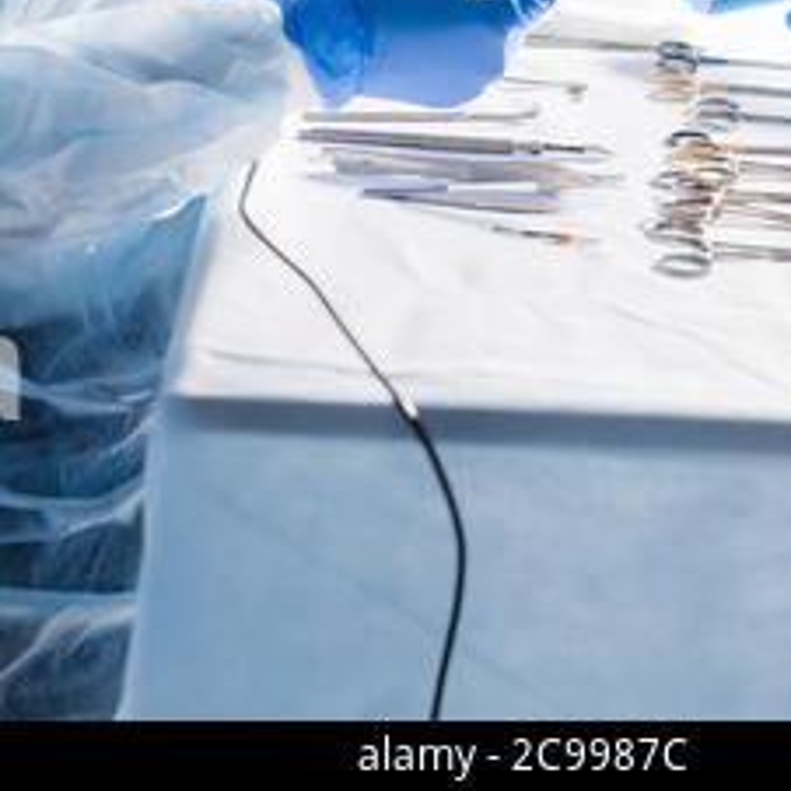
[INFO] depth of the black cable: 7 feet
